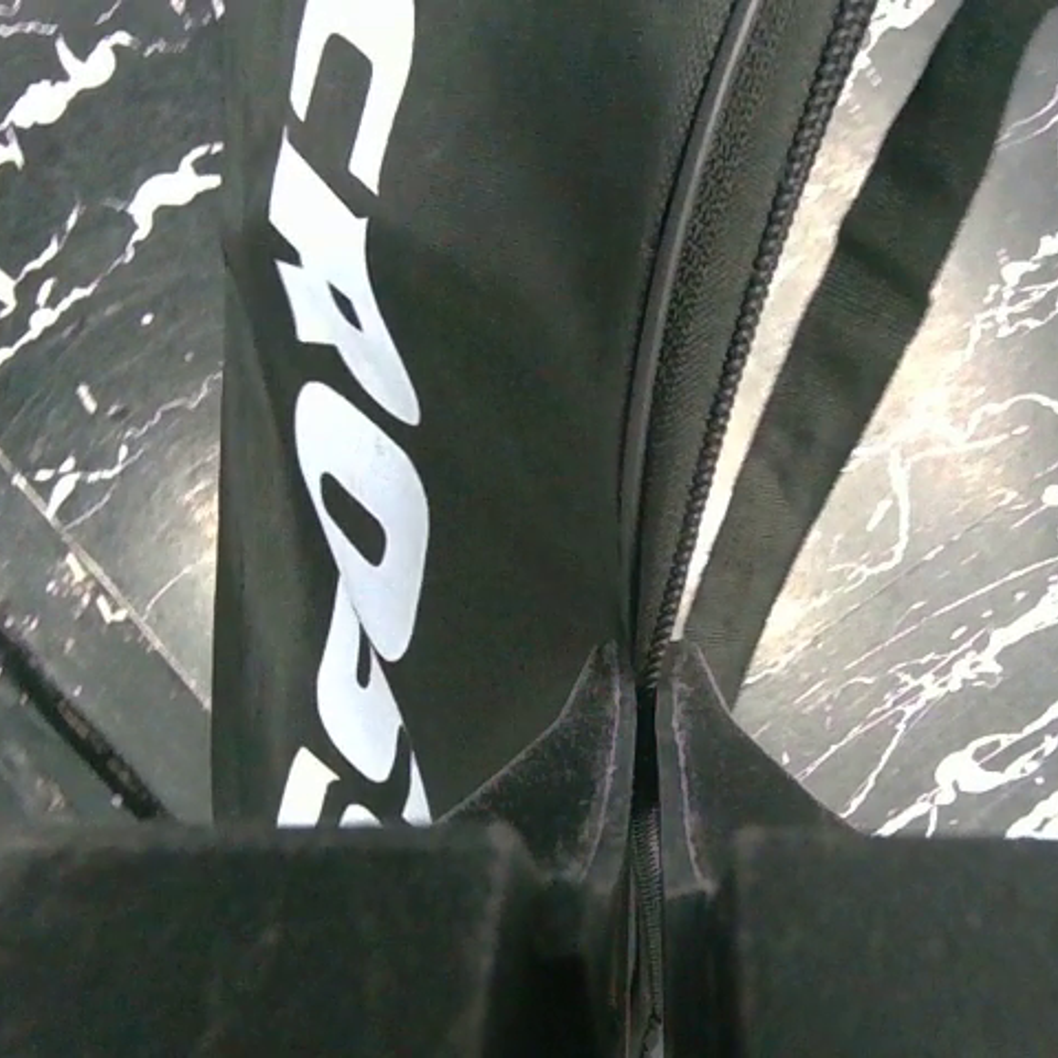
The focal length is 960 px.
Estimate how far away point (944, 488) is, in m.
0.31
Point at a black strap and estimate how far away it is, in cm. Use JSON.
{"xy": [902, 221], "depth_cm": 29.7}
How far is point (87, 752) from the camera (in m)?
0.27
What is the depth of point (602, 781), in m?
0.09
